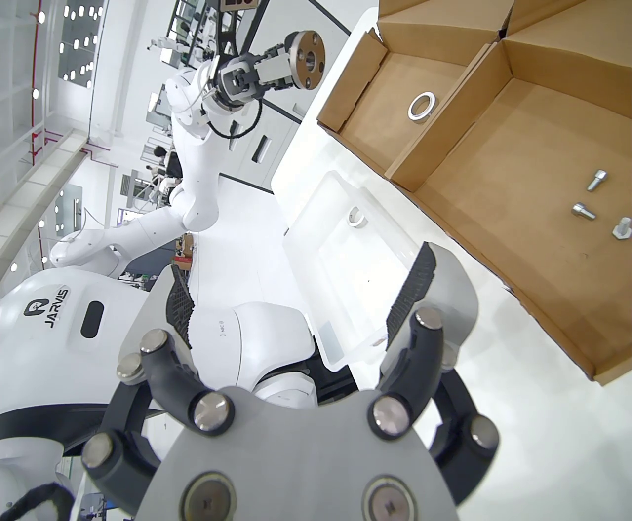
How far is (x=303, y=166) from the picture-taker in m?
0.740

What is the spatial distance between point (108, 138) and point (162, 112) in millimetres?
1498

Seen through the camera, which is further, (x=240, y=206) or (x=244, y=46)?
(x=240, y=206)

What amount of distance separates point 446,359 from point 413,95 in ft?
1.684

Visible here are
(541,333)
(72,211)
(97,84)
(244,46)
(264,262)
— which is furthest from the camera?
(72,211)

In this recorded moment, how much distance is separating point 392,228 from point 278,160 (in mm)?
810

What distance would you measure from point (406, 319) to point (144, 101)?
6557 millimetres

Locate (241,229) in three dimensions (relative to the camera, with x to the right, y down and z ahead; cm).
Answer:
(-92.5, -33.1, 358.0)

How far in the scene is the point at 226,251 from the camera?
386.7 centimetres

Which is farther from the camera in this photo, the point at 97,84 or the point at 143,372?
the point at 97,84

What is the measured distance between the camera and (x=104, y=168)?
17.830ft

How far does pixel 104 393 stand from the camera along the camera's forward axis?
319 mm

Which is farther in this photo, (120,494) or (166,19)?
(166,19)

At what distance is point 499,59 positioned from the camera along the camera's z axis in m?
0.271

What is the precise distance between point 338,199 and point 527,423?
1.389ft

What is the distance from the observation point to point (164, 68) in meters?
4.410

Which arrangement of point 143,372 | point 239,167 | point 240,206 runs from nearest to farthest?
point 143,372
point 239,167
point 240,206

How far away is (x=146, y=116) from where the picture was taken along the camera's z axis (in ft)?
16.492

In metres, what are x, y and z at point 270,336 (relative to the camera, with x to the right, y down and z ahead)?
(-0.071, 0.188, 0.523)

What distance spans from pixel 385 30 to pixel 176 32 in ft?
15.692

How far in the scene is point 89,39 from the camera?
13.030 feet

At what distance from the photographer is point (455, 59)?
1.173 feet

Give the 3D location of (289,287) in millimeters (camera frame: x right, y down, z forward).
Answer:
(-126, 331, 2173)
